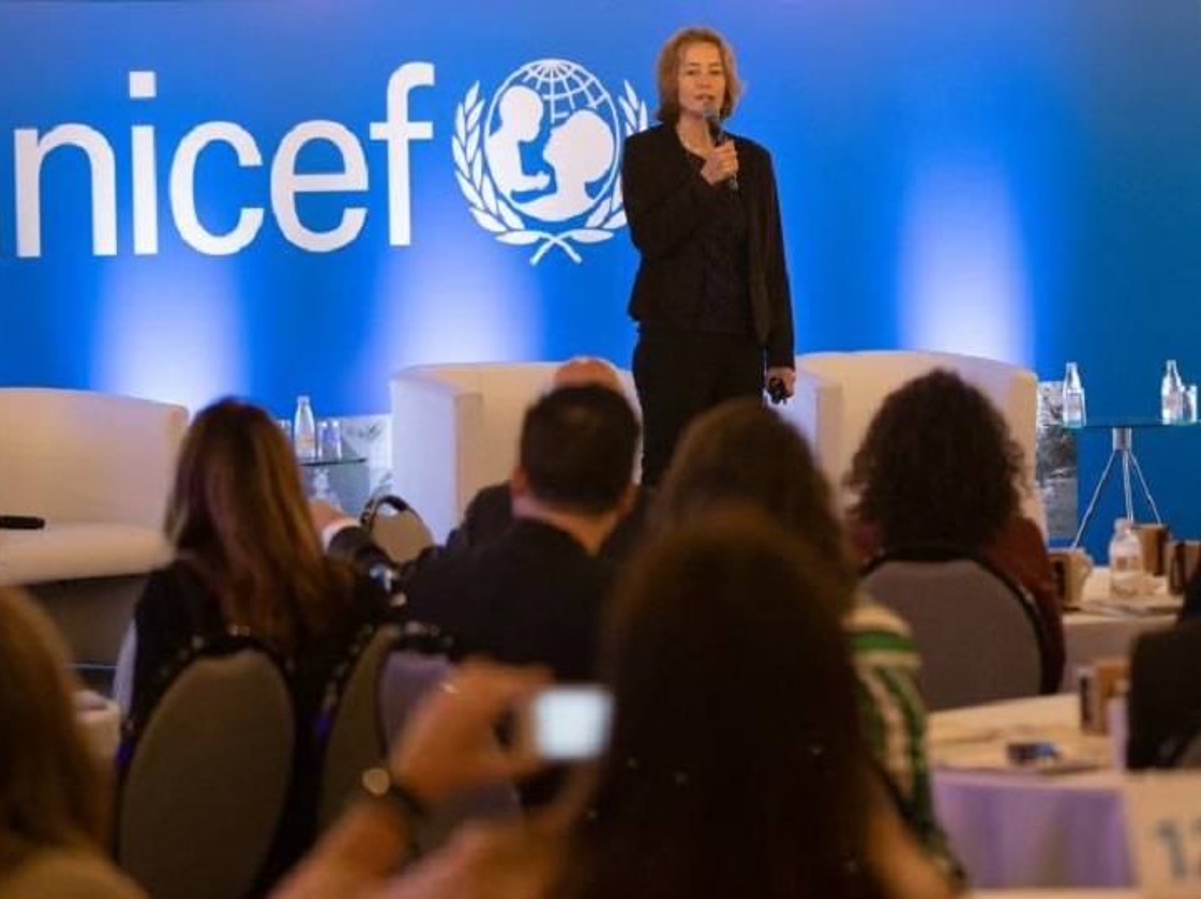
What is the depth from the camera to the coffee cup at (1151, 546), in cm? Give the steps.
Edges: (1151, 522), (1154, 576)
True span across the view ≈ 13.2 cm
Apparent span = √((1154 - 1151)² + (576 - 522)²) = 54 px
Focal length ≈ 3880 px
Depth = focal length × true span / apparent span = 3880 × 13.2 / 54 = 948.4 cm
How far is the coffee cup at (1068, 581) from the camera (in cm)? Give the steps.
Edges: (1070, 547), (1070, 608)
True span across the view ≈ 14.2 cm
Apparent span = 608 - 547 = 61 px
Depth = focal length × true span / apparent span = 3880 × 14.2 / 61 = 903.2 cm
